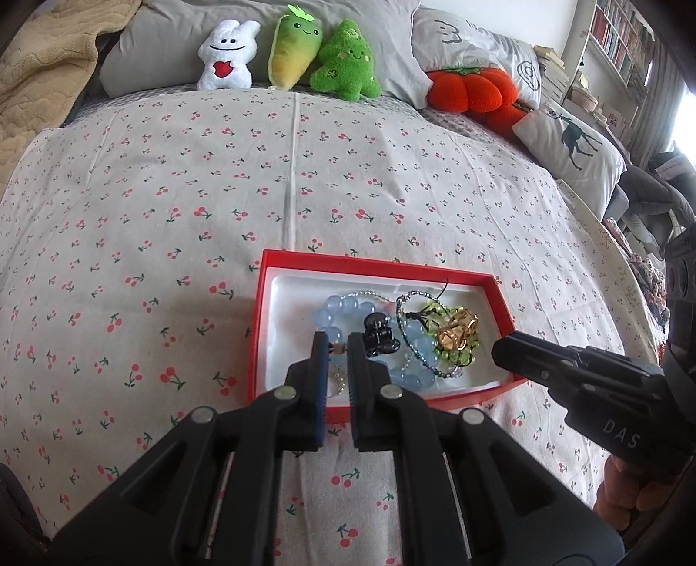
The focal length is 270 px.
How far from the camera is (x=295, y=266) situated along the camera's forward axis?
0.17m

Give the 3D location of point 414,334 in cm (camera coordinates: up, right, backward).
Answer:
(-3.6, 4.7, -15.5)

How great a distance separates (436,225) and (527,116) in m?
0.73

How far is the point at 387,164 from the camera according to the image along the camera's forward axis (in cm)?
32.4

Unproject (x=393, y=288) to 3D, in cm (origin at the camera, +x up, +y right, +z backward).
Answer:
(-0.9, 3.8, -17.8)

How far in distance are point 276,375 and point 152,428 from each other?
3.65 inches

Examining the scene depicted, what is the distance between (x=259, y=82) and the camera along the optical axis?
17.25 inches

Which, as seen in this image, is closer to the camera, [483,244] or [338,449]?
[338,449]

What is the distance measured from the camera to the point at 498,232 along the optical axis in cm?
33.1

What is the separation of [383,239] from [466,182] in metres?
0.23

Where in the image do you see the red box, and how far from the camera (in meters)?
(383,267), 0.174 meters

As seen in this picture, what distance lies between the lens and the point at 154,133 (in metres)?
0.26

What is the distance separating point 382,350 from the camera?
0.14 m

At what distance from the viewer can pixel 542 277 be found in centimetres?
29.0

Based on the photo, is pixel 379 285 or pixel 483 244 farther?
pixel 483 244

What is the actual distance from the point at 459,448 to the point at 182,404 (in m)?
0.15

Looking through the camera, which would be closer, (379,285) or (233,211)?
(379,285)

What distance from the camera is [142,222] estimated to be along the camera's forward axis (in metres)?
0.20
